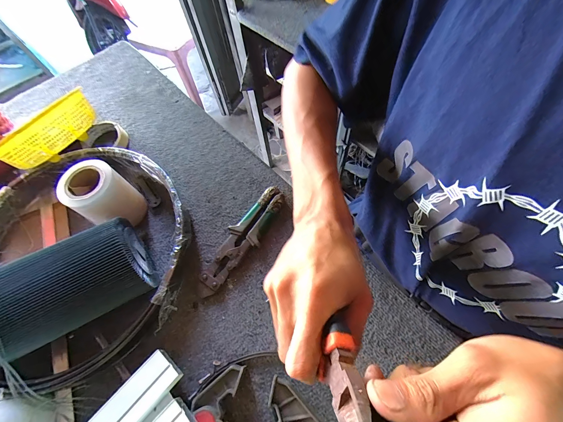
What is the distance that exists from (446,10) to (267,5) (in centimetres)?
96.3

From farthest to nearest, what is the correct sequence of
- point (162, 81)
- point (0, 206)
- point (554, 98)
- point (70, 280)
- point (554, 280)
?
point (162, 81)
point (0, 206)
point (70, 280)
point (554, 280)
point (554, 98)

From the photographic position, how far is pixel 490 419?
0.117 m

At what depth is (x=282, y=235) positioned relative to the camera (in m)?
0.434

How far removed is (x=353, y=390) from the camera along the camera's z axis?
132mm

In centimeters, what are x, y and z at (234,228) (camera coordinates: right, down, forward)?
(-7.7, 2.9, 42.9)

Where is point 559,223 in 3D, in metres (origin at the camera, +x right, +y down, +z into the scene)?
(0.189, 0.009, 0.178)

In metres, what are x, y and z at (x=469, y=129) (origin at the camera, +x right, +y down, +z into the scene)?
(0.138, -0.060, 0.193)

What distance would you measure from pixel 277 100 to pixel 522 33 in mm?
1871

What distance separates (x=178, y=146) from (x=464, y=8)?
495 mm

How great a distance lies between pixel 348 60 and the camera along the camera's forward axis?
0.912 feet

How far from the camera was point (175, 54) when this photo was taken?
6.549ft

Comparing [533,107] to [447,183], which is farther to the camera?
[447,183]

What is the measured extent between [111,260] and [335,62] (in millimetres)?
371

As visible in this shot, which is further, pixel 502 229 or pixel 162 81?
pixel 162 81

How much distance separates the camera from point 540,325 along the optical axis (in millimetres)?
232

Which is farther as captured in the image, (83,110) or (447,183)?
(83,110)

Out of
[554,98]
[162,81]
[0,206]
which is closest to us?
[554,98]

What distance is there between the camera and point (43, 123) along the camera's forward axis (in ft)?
1.419

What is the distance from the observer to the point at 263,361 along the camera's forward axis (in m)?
0.358

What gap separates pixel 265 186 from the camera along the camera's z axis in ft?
1.574

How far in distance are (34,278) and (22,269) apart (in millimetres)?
19

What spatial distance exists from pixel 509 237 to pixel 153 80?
2.450 ft
